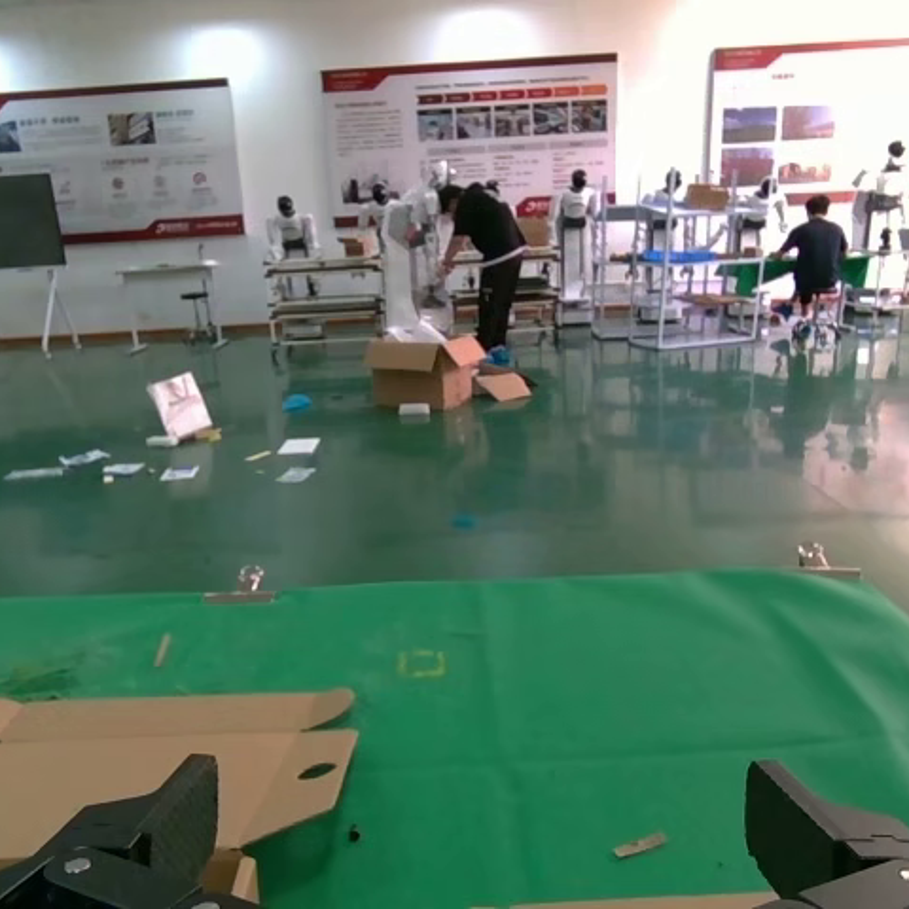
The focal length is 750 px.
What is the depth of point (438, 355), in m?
4.42
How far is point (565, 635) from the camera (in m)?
0.67
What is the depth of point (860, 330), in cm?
633.1
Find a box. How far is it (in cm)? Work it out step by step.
Location: (409, 374)
Edges: (374, 376), (471, 372)
Size in pixels = √((471 - 374)² + (376 - 372)²) = 97 px
Actual size ≈ 60.7 cm
Depth = focal length × actual size / size in pixels = 750 × 60.7 / 97 = 469.3 cm
